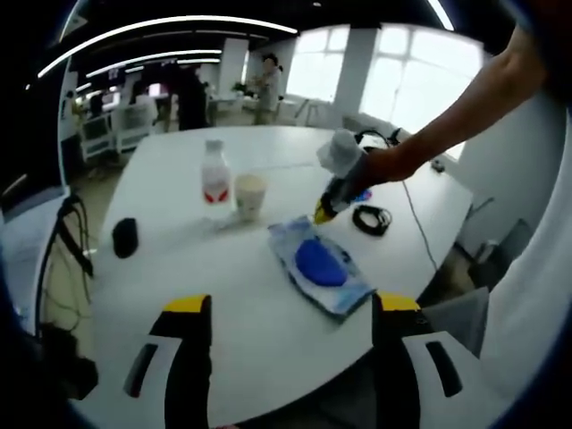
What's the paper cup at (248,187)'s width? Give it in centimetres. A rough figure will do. Approx. 5 centimetres
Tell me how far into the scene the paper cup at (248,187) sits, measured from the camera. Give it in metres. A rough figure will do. Approx. 0.35 metres
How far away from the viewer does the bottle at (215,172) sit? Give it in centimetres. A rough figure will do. Approx. 29 centimetres
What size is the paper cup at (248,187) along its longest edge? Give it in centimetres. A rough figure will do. Approx. 10 centimetres
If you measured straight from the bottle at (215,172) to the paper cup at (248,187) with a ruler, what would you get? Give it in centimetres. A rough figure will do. Approx. 8 centimetres
